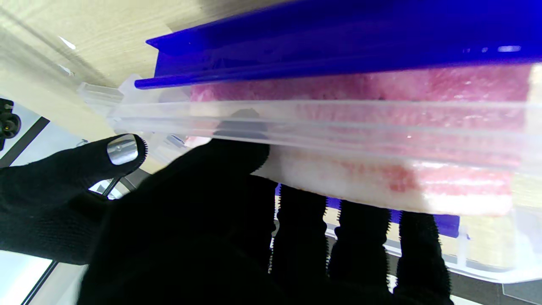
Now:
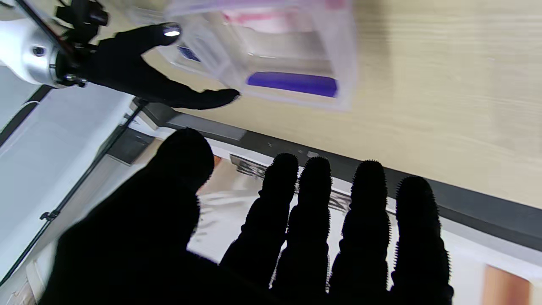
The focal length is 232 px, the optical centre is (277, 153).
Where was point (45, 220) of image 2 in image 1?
out of view
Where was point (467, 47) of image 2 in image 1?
out of view
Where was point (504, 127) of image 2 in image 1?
out of view
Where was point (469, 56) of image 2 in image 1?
out of view
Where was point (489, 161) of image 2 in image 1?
out of view
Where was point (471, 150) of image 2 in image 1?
out of view
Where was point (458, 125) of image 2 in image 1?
out of view
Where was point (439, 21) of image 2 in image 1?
out of view
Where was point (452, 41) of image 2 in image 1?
out of view
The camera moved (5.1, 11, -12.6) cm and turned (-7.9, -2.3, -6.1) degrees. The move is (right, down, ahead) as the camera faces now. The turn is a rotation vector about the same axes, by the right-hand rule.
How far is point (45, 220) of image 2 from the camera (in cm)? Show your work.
In image 1: out of view, so can't triangulate
Depth ≈ 97.0 cm
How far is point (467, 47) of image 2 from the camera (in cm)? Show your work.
In image 1: out of view, so can't triangulate
Depth ≈ 20.4 cm
